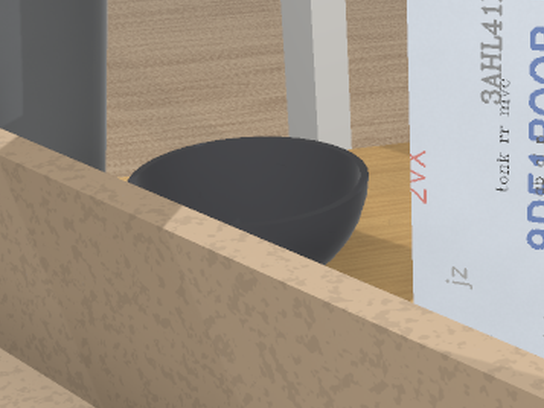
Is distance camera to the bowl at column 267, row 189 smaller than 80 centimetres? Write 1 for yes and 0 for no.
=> 1
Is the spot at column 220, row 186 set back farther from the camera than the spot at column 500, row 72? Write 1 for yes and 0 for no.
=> 1
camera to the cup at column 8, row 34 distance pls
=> 48.1 centimetres
